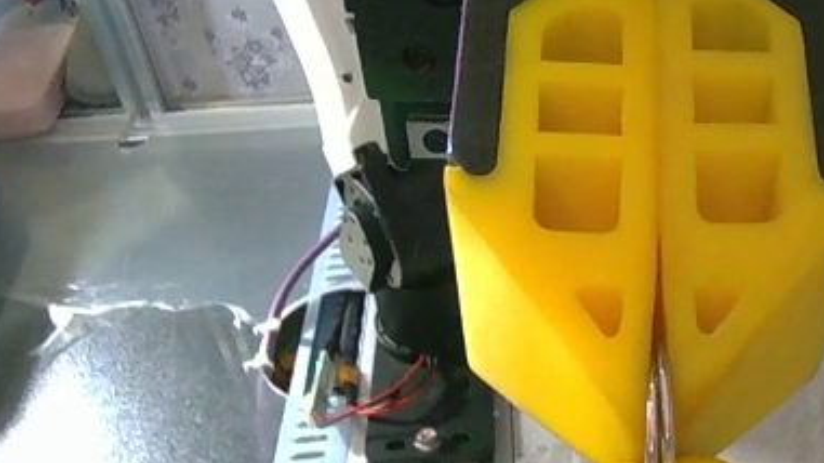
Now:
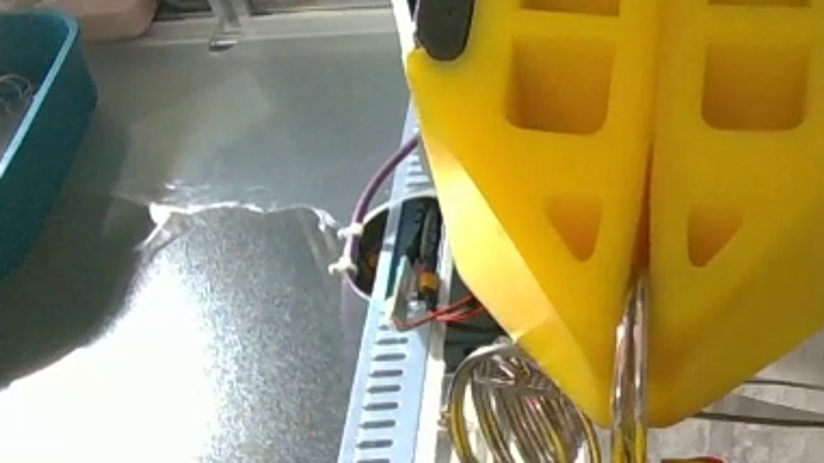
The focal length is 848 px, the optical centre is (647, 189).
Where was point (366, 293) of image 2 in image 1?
[283, 390]
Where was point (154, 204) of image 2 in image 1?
[54, 306]
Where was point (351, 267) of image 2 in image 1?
[267, 363]
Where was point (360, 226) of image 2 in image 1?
[277, 321]
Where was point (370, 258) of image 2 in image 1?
[288, 354]
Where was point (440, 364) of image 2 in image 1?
[361, 460]
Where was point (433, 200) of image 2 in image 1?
[355, 293]
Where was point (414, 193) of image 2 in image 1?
[334, 286]
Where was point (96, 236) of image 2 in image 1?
out of view
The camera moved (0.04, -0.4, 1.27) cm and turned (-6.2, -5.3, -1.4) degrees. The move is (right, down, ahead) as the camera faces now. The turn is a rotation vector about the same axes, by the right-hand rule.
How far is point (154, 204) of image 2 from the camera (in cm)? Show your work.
Match in image 1: (54, 306)
Lens distortion: too large to triangulate
Depth: about 56.6 cm
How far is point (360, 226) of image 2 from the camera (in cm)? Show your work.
Match in image 1: (277, 321)
Lens distortion: small
With the camera's turn undone = (277, 321) rotated by (6.2, 5.3, 1.4) degrees = (368, 218)
Parallax in x = 368 - 360 = 8 px, too small to triangulate
Depth: about 54.3 cm
